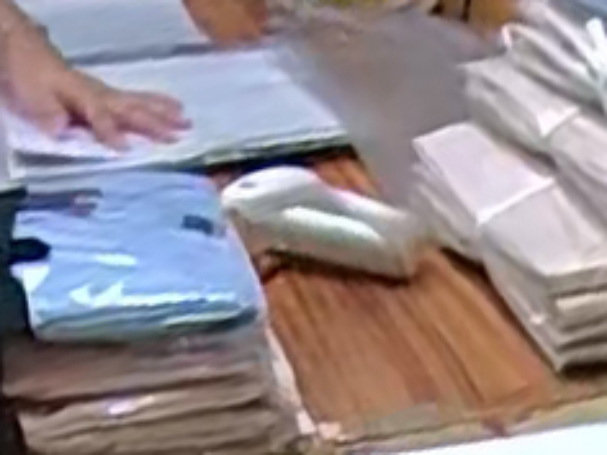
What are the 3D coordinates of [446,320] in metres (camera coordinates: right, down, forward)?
(0.093, 0.060, 1.058)

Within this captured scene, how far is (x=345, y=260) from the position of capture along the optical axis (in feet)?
3.555

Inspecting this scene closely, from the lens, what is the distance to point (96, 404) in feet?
2.578

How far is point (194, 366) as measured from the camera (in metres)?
0.781

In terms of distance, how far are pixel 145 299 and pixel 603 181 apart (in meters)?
0.312

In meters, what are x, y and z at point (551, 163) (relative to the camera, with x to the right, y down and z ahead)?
(0.157, -0.040, 1.021)

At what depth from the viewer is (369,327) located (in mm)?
995

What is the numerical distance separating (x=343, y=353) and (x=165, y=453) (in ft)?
0.701

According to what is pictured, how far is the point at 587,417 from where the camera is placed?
858 mm

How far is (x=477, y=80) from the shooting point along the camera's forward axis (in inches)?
42.72

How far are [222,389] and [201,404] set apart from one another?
0.042 ft

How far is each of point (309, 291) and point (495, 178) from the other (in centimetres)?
15.6

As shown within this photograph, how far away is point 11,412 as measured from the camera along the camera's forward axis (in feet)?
2.583

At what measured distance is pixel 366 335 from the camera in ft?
3.273

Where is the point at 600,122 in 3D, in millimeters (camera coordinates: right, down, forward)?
(183, -65, 990)

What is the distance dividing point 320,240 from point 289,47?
1.116 ft

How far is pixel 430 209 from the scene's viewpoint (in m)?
1.083
